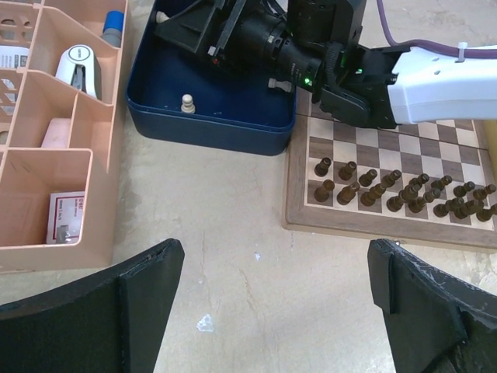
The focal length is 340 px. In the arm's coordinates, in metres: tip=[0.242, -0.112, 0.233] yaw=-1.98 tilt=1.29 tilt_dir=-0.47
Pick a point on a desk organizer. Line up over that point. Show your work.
Desk organizer: pixel (16, 169)
Spot straight below the gripper: (241, 307)
Gap right in the picture ~ -0.201 m
Gap up in the picture ~ 0.093 m
Picture right, in the arm's axes = (cos(yaw), sin(yaw)) = (cos(-1.98), sin(-1.98)) = (-0.398, -0.917)
Picture up, in the arm's axes = (-sin(yaw), cos(yaw)) = (0.917, -0.398)
Move = gap right * picture right + gap up * picture up = -0.201 * (-0.398, -0.917) + 0.093 * (0.917, -0.398) = (0.165, 0.147) m
Goal = tip + move = (0.242, -0.112) + (0.165, 0.147) = (0.407, 0.035) m
Length of the move = sqrt(0.165**2 + 0.147**2) = 0.221 m
Lined up before the move (within 0.02 m)? 0.221 >= 0.02, so no
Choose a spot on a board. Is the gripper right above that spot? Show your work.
Board: pixel (416, 149)
Spot straight below the gripper: (241, 307)
Gap right in the picture ~ 0.215 m
Gap up in the picture ~ 0.203 m
Picture right, in the arm's axes = (cos(yaw), sin(yaw)) = (cos(-1.98), sin(-1.98)) = (-0.398, -0.917)
Picture up, in the arm's axes = (-sin(yaw), cos(yaw)) = (0.917, -0.398)
Move = gap right * picture right + gap up * picture up = 0.215 * (-0.398, -0.917) + 0.203 * (0.917, -0.398) = (0.101, -0.278) m
Goal = tip + move = (0.242, -0.112) + (0.101, -0.278) = (0.343, -0.390) m
Length of the move = sqrt(0.101**2 + (-0.278)**2) = 0.296 m
Lined up (within 0.02 m)? 0.296 >= 0.02, so no
